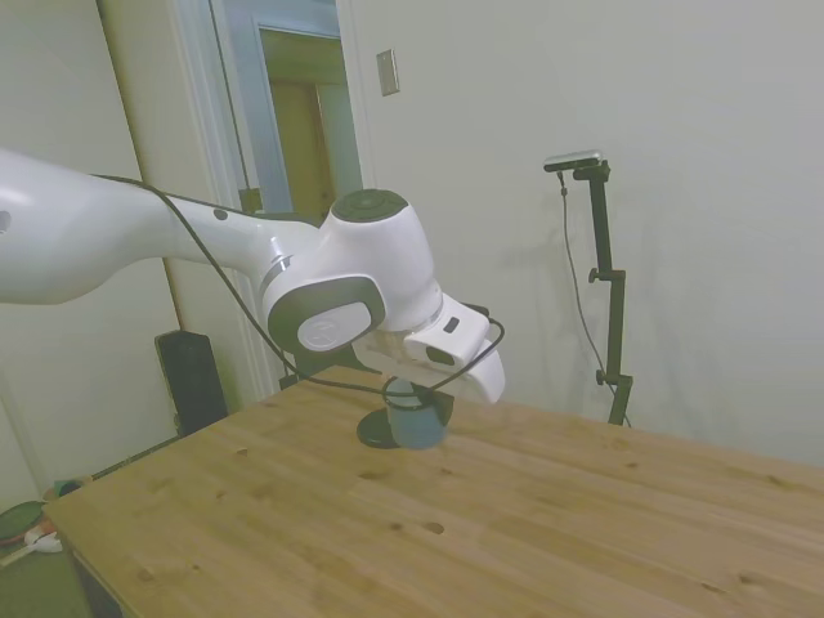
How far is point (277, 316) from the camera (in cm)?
46.2
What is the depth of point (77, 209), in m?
0.362
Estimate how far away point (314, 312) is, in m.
0.455
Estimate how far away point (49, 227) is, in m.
0.348
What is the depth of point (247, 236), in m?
0.530
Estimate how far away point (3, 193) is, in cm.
33.4
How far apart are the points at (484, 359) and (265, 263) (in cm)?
24.8
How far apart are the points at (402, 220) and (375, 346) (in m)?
0.211
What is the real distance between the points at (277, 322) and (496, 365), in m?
0.239
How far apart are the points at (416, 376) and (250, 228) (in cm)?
25.7
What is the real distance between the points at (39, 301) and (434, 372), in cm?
37.8
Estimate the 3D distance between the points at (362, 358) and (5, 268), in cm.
39.5
